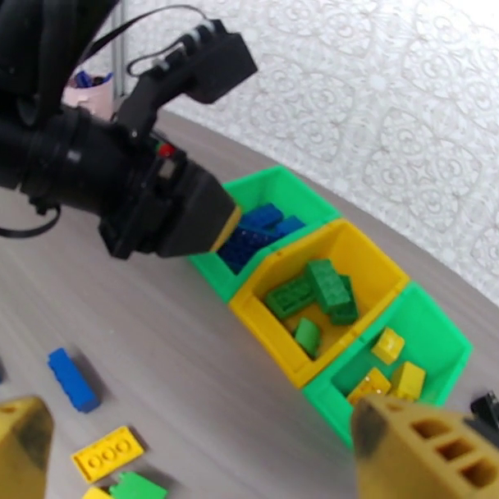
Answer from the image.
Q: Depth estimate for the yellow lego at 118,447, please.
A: Estimated at 273 mm.
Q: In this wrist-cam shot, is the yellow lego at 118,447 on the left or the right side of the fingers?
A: The answer is left.
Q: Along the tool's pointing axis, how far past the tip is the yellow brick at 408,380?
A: It's 151 mm.
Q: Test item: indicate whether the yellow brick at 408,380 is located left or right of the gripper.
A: Right, that's it.
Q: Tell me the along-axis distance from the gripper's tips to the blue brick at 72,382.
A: About 145 mm along the axis.
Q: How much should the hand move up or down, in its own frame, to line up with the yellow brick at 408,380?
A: You'd move 181 mm down.
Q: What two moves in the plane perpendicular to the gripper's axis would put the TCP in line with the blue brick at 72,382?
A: You'd move 127 mm left and 157 mm down.
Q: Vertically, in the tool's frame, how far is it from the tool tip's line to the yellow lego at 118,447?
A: Estimate: 201 mm down.
